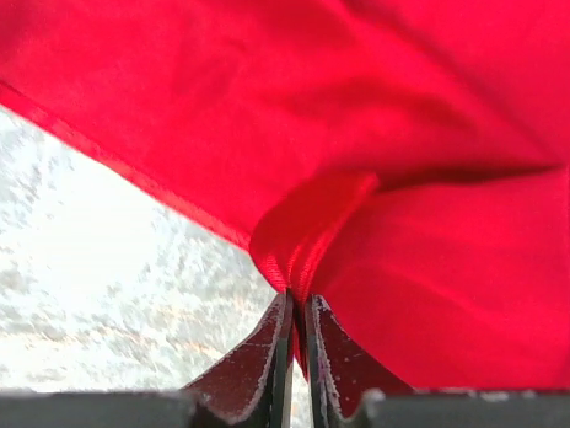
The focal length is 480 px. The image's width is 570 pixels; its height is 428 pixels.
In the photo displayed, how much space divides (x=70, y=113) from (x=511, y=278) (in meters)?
0.215

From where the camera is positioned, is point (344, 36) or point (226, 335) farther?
point (226, 335)

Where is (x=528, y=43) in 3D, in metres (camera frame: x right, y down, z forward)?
(0.106, -0.074, 0.205)

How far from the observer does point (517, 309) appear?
0.223m

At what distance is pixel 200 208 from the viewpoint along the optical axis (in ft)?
0.738

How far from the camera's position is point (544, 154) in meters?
0.213

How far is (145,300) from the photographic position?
236mm

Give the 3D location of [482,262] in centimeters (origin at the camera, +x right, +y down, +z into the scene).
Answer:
(9.3, 2.3, 22.0)

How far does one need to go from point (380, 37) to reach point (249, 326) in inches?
5.75

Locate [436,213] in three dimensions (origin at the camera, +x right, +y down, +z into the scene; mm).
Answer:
(69, 0, 216)

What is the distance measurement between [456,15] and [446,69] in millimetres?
23

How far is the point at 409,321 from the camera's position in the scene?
0.223 meters

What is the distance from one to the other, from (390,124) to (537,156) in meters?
0.069

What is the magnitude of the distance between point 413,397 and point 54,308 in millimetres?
240

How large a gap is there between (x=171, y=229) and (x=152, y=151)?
3.7cm

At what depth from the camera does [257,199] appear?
0.223m

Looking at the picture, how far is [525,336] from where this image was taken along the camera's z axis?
0.741 ft

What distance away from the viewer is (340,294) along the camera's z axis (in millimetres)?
214

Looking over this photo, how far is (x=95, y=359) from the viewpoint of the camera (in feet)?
0.798

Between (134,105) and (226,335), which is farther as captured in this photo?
(226,335)
